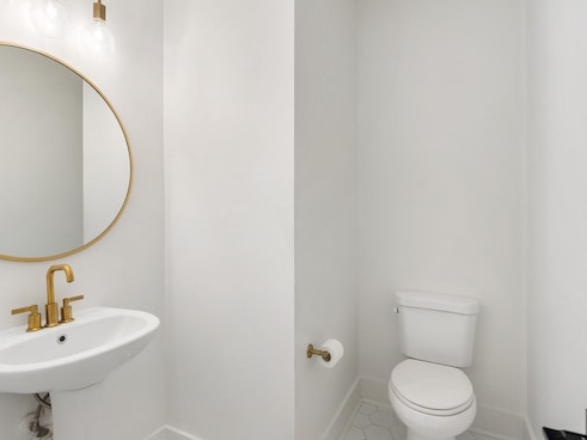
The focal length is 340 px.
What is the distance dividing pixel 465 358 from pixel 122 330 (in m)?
1.62

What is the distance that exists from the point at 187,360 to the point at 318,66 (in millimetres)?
1466

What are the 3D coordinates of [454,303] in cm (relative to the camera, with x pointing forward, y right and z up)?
(178, 80, -42)

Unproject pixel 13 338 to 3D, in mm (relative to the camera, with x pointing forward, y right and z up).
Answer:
(1000, -888, -377)

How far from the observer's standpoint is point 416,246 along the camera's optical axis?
6.61 feet

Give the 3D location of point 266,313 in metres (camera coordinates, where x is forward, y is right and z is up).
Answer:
(1.35, -0.12, -0.38)

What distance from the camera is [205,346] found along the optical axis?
149 centimetres

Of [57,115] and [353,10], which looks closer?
[57,115]

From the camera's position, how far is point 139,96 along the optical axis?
1.46 metres

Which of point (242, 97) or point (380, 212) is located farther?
point (380, 212)

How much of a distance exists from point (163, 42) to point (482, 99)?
1669 mm

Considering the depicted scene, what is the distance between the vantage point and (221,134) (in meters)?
1.42

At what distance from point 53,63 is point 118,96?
26 cm

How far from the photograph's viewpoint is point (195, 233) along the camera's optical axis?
151 centimetres

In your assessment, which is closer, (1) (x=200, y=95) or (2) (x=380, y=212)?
(1) (x=200, y=95)

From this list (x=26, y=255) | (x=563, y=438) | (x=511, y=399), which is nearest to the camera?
(x=563, y=438)

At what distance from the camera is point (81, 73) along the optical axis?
1235mm

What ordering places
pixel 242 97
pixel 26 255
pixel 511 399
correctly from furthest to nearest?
pixel 511 399 → pixel 242 97 → pixel 26 255

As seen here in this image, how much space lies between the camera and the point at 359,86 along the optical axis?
6.95 ft

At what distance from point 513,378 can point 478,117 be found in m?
1.37

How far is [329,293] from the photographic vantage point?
5.38ft

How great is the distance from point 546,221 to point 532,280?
446 millimetres

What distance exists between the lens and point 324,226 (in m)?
1.58
